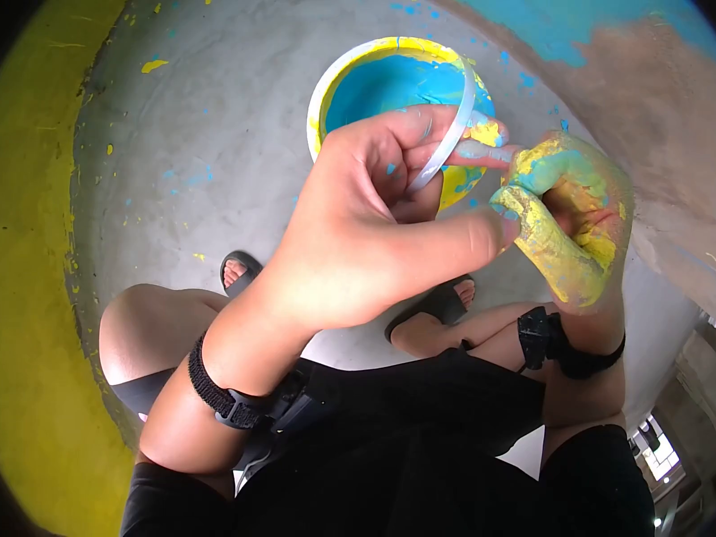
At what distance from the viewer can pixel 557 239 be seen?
0.095 meters

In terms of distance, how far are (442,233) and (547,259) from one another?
0.056 m

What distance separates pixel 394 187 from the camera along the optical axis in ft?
0.482

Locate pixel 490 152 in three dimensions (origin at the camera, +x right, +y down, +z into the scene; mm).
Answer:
(70, -63, 126)

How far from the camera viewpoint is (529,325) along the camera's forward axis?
0.663ft

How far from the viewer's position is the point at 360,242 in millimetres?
95

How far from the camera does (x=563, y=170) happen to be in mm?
90

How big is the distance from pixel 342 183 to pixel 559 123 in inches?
29.86

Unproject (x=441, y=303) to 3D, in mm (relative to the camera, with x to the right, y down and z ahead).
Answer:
(209, 88, 665)

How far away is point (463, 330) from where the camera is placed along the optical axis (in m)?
0.470

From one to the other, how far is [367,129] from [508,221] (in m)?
0.071

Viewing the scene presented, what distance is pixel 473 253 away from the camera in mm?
87

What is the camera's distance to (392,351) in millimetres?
766

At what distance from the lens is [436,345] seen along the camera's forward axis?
1.669 feet

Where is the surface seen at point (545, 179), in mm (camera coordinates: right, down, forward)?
(82, -39, 95)

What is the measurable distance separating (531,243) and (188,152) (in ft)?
2.218

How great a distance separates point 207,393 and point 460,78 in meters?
0.326

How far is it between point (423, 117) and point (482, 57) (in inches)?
22.94
